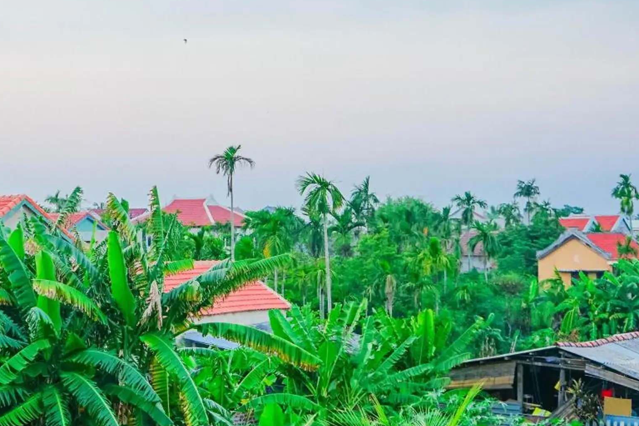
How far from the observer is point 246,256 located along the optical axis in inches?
537

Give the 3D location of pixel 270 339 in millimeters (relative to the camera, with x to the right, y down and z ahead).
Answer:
(-692, 1784, 13856)

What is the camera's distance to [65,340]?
1152 centimetres

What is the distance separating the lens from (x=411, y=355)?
18261mm

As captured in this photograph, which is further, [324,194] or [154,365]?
[324,194]

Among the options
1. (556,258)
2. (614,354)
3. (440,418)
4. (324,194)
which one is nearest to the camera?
(440,418)

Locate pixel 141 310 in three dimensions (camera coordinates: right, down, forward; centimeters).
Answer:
(-218, 120, 1187)

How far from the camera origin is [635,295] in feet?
138

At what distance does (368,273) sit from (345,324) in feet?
107

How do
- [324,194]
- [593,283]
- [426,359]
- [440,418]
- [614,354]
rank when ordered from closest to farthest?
[440,418]
[426,359]
[614,354]
[324,194]
[593,283]

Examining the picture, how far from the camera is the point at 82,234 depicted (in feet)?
156

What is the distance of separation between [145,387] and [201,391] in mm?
2500

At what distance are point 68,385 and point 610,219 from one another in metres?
73.0

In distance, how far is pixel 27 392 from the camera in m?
11.5

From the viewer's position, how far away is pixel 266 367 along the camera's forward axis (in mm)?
16724

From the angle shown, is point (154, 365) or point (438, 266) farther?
point (438, 266)

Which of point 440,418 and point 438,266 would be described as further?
point 438,266

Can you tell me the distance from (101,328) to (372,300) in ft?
121

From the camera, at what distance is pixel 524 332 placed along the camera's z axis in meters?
48.1

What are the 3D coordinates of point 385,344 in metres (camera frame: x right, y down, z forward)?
(1.14, 2.32, 17.48)

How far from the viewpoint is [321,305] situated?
4058 centimetres

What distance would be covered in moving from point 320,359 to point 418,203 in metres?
50.2

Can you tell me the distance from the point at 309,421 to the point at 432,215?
173ft
